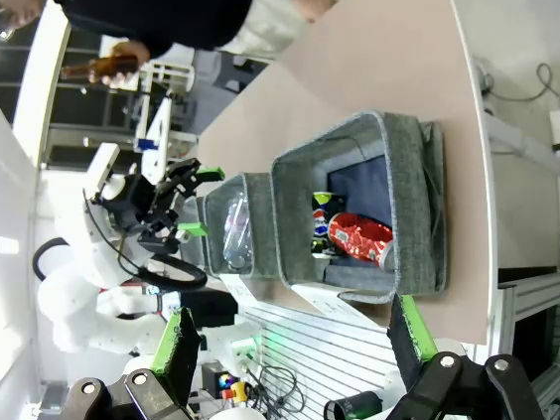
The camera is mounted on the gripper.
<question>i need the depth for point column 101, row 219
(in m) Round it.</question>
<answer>0.49 metres.</answer>
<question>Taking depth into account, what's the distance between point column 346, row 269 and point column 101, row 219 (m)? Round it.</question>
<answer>0.39 metres.</answer>
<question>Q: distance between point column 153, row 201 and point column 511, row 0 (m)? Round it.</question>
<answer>1.36 metres.</answer>
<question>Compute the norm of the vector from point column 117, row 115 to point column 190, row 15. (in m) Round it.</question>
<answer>6.06 metres.</answer>
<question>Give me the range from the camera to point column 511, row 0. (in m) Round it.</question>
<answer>0.97 metres.</answer>
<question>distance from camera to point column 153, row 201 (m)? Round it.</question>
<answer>0.51 metres.</answer>
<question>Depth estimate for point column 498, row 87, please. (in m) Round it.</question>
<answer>1.07 metres.</answer>
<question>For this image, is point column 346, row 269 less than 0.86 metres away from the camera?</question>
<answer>Yes.</answer>
